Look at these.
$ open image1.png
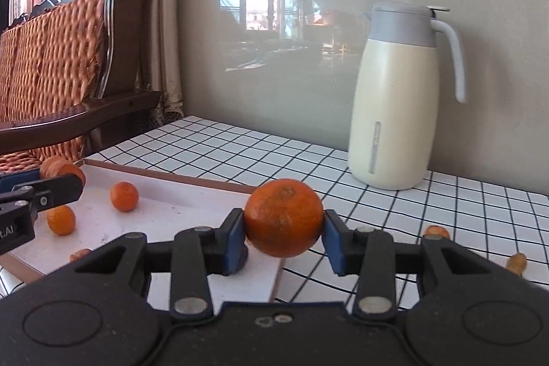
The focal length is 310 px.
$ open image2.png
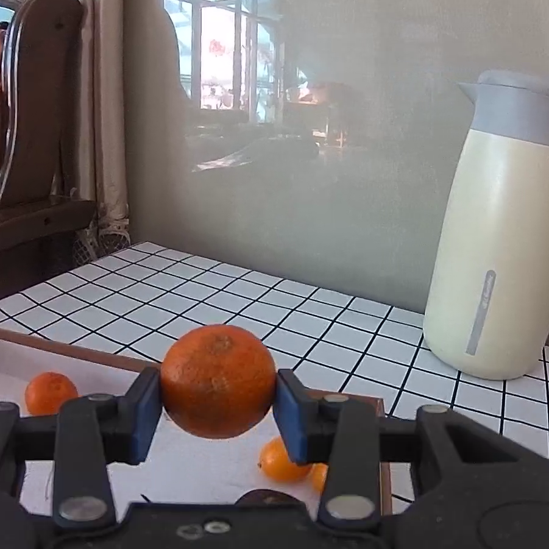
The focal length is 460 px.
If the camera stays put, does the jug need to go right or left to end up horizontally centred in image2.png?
left
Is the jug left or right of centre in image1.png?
right
